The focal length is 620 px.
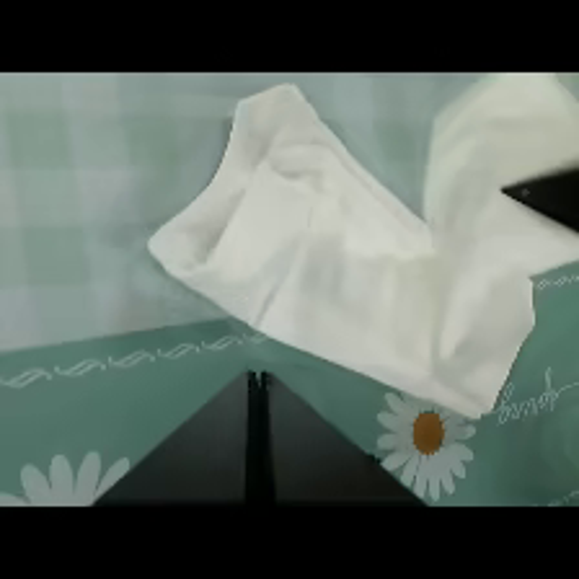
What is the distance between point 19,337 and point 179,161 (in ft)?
0.547

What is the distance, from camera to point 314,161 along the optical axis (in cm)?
51.3

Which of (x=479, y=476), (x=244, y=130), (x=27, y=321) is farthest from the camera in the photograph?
(x=479, y=476)

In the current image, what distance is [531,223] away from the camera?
1.930ft

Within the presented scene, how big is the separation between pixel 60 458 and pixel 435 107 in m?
0.454

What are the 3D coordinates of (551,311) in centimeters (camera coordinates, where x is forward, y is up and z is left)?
(65.5, -1.3, -29.8)

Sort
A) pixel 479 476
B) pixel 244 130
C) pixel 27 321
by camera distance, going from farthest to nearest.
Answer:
pixel 479 476, pixel 244 130, pixel 27 321

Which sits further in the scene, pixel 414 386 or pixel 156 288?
pixel 414 386

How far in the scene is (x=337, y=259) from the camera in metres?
0.515

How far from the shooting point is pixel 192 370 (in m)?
0.439

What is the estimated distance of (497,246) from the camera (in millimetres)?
588

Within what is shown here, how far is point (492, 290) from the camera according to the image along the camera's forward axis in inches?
23.02

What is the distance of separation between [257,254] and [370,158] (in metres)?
0.150

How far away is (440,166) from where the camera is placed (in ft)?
1.935

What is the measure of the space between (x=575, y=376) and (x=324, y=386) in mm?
331

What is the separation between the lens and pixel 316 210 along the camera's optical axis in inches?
20.05

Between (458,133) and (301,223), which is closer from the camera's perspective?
(301,223)

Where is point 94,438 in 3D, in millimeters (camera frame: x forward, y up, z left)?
(399, -89, 113)

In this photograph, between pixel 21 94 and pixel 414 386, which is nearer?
pixel 21 94

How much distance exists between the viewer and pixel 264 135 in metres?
0.490

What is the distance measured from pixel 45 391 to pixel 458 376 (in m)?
0.362

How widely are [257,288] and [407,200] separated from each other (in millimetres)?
181

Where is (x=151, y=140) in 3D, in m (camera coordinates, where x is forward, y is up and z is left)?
(0.440, 0.113, 0.084)
